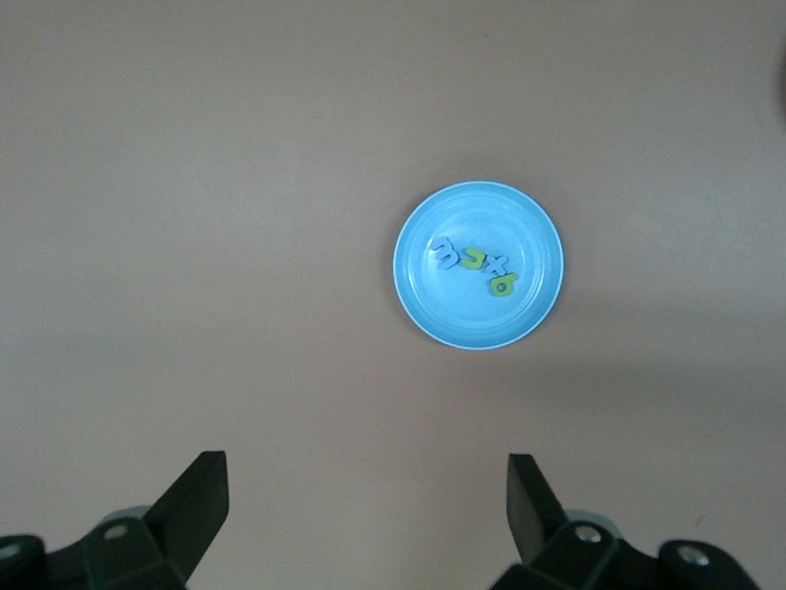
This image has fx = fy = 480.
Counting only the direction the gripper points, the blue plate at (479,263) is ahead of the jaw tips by 0.421 m.
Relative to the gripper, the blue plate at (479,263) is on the right.
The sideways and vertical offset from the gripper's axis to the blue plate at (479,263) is 0.110 m to the right and 0.070 m up.
